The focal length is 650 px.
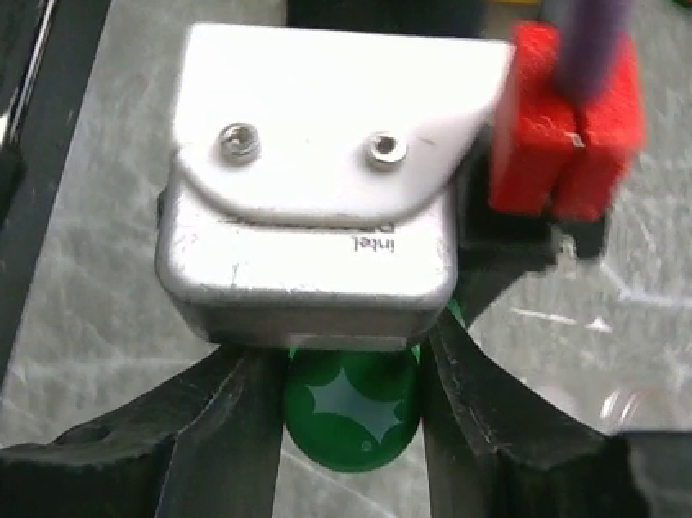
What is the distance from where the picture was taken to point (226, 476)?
0.297ft

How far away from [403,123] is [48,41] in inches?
15.55

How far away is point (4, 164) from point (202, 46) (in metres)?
0.356

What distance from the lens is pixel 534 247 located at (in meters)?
0.089

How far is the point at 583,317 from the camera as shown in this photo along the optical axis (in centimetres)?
51.7

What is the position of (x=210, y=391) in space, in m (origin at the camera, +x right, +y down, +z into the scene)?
(-0.019, 0.019, 0.093)

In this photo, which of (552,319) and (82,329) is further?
(552,319)

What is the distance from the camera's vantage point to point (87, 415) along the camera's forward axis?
397 millimetres

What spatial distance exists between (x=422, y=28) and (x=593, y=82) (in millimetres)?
92

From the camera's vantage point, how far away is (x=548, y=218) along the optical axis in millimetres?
89

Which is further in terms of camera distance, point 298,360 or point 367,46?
point 298,360

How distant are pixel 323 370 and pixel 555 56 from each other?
8.1 centimetres

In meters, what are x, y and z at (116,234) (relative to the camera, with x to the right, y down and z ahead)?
(-0.144, -0.016, 0.412)

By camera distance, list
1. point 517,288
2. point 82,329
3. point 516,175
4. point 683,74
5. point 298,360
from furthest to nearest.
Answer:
point 683,74 > point 517,288 > point 82,329 > point 298,360 > point 516,175

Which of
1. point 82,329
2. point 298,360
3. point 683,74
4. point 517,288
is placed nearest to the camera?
point 298,360

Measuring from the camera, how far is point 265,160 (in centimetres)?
8.8

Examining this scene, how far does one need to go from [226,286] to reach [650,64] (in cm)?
59.0

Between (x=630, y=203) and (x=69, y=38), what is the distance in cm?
45.4

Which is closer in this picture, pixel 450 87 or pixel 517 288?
pixel 450 87

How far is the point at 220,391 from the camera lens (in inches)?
3.65

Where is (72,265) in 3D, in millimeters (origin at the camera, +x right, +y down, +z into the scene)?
(-168, 4, 402)

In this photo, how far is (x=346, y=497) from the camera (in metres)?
0.443

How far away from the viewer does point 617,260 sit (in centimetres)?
53.4
